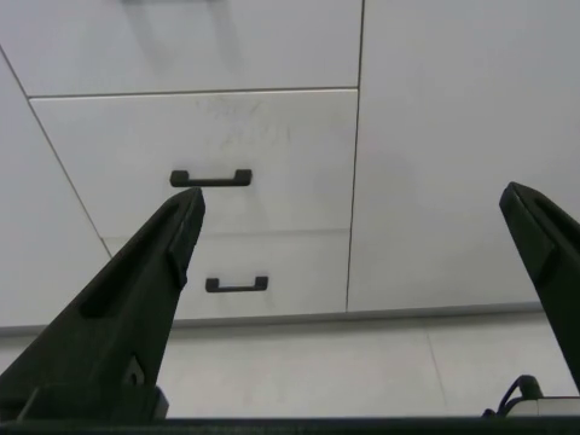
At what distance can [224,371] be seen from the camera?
2.508 feet

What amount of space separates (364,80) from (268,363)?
560 mm

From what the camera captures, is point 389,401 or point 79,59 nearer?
point 79,59

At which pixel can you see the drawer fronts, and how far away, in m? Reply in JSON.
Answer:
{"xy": [220, 157], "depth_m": 0.516}

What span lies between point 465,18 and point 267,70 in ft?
0.709

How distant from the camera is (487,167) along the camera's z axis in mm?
511

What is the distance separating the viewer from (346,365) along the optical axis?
0.755 metres

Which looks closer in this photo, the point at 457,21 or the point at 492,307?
the point at 457,21

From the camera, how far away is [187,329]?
829 millimetres

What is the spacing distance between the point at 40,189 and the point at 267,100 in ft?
1.113

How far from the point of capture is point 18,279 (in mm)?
686

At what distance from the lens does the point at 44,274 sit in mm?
678

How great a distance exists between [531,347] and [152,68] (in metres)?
0.817

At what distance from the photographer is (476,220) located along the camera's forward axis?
1.874 feet

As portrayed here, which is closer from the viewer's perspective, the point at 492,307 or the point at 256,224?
the point at 256,224

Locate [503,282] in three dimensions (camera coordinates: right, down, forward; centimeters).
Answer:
(37.8, 11.4, 66.6)

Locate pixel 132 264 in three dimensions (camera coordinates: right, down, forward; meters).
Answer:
(-0.038, 0.011, 0.102)

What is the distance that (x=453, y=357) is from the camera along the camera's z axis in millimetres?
748
